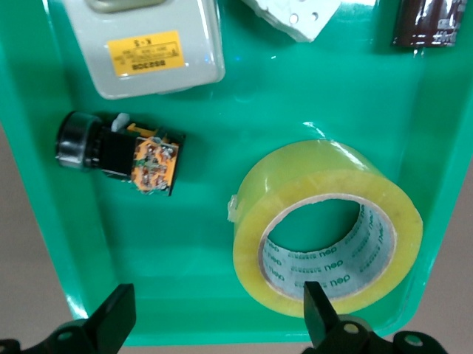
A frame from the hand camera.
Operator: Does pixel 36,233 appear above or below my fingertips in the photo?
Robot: Pixel 36,233 appears above the fingertips in the photo.
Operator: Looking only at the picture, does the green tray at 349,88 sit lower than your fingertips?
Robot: No.
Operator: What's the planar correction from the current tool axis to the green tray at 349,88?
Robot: Jog 7.8 centimetres right and 11.7 centimetres up.
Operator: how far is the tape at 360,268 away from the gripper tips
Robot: That's about 9.8 centimetres.
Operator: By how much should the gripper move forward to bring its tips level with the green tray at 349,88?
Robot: 2.0 centimetres.
